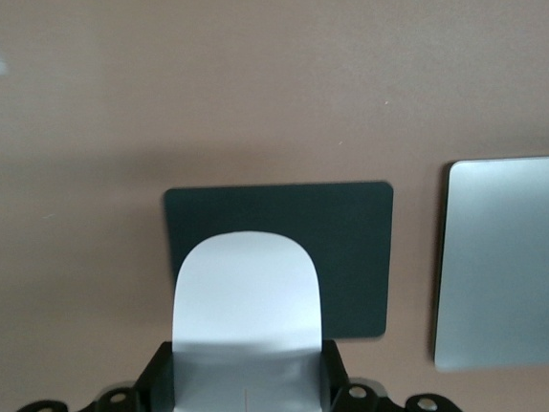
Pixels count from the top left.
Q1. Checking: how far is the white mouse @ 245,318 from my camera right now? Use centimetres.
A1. Roughly 15.1cm from the viewpoint.

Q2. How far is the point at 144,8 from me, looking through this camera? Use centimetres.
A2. It's 29.2cm away.

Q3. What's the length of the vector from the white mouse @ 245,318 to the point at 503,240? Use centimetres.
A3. Estimated: 30.0cm.

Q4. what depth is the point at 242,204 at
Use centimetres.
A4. I'd say 33.5cm.

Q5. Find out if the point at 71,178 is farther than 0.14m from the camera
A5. yes

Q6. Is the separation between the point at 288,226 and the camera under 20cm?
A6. no

